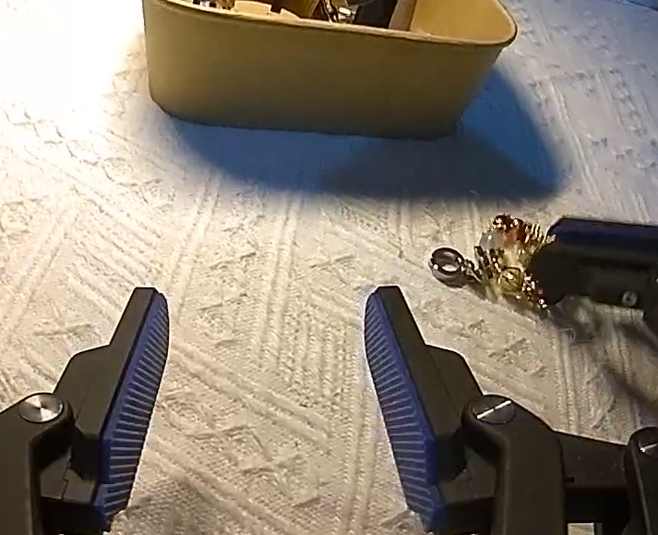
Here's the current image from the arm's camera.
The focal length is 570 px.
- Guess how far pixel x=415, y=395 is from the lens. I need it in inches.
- 4 inches
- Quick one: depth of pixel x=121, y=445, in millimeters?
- 82 millimeters
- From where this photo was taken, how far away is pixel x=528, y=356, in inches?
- 7 inches
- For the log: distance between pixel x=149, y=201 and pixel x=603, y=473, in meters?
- 0.16 meters
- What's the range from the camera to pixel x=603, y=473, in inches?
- 3 inches
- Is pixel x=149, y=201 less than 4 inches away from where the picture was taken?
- no
